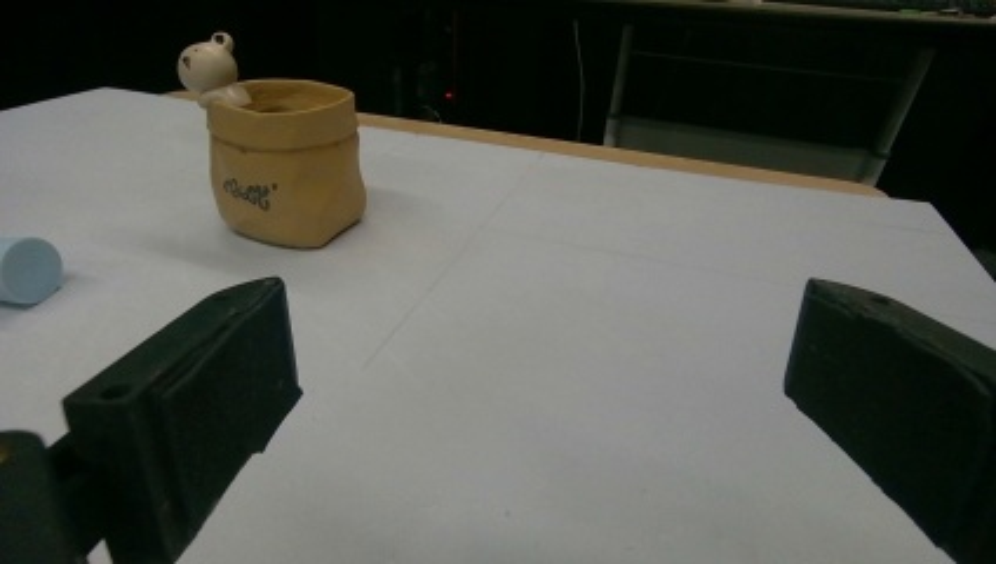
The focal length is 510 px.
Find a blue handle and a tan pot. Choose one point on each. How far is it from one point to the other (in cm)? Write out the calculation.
Blue handle: pixel (27, 271), depth ≈ 23.1 cm
Tan pot: pixel (285, 165), depth ≈ 26.0 cm
Offset in the image plane ≈ 12.0 cm
Depth offset = 26.0 - 23.1 = 2.9 cm
Straight-line distance = √(offset in the image plane² + depth offset²) = √(12.0² + 2.9²) = 12.3 cm
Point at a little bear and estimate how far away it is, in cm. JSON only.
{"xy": [210, 59], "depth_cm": 25.0}
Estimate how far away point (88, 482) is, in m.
0.06
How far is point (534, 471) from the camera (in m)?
0.17
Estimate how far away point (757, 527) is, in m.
0.16
